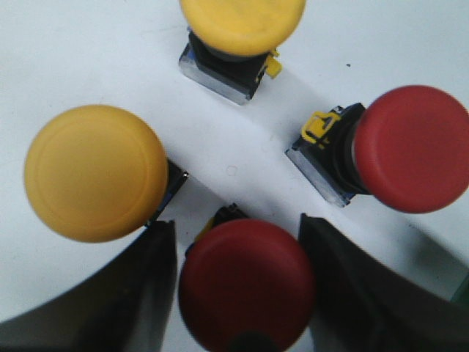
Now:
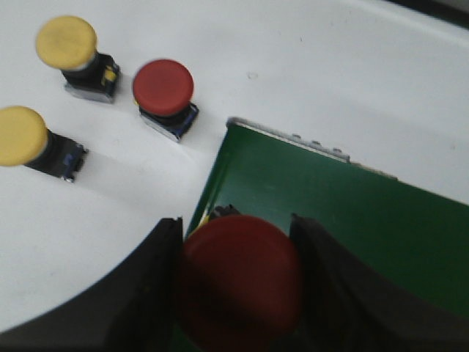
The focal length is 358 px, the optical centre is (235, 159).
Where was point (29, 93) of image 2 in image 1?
[113, 47]
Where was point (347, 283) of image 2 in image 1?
on the gripper
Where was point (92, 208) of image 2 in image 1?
hidden
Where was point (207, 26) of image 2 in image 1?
[422, 16]
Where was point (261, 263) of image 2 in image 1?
moved
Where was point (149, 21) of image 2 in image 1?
out of view
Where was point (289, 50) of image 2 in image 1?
out of view
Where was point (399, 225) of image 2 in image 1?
out of view
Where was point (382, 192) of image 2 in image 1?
out of view
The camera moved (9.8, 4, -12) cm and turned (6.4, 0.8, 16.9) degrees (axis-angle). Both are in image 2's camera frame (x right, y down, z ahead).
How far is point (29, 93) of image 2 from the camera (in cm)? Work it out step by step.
In image 1: (113, 47)
Lens distortion: small
Corrected for the turn = (113, 47) rotated by (-6.4, -0.8, -16.9) degrees = (89, 128)
Disparity in x = 89 - 29 = 60 px
Pixels from centre = 89 - 235 = -146 px
Depth = (focal length * move right - pixels from centre * move ahead) / disparity = (358 * 9.8 - (-146) * (-12)) / 60 = (3508.4 - 1752) / 60 = 1756.4 / 60 = 29.3 cm
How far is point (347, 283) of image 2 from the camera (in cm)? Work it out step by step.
In image 1: it moves with the camera, so can't triangulate
Depth ~ 8.1 cm
